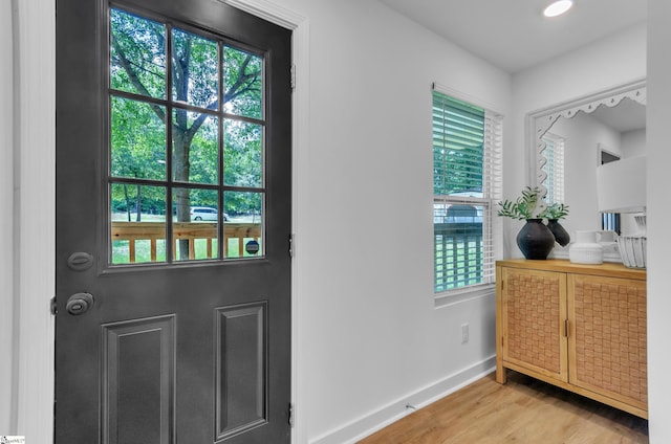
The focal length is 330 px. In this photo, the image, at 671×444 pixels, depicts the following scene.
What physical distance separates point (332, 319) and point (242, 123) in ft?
3.50

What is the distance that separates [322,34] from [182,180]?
1028 millimetres

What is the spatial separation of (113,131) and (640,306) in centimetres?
266

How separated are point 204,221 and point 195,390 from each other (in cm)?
68

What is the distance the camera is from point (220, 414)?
1.38m

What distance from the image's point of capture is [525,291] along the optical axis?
2.30 m

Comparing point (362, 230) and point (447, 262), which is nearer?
point (362, 230)

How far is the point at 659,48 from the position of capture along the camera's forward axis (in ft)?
4.45

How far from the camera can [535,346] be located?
225 centimetres

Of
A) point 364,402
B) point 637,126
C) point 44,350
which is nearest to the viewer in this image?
point 44,350

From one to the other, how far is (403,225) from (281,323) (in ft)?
3.16

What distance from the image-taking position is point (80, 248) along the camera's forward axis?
1.11m

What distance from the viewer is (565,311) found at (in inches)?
82.7

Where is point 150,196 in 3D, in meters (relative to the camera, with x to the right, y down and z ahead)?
(-0.70, -0.10, 1.24)

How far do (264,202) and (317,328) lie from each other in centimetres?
68

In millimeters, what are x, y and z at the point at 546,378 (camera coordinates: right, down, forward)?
(1409, 1046, 2186)

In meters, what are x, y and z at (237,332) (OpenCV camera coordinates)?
(-0.43, 0.48, 1.43)

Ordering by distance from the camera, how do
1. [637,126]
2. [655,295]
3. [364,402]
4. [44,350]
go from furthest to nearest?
[637,126] → [364,402] → [655,295] → [44,350]

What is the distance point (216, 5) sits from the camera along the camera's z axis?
1.37m

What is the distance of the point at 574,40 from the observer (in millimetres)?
2357

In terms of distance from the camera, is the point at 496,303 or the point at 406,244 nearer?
the point at 406,244

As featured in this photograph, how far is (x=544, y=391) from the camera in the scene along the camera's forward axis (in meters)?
2.31
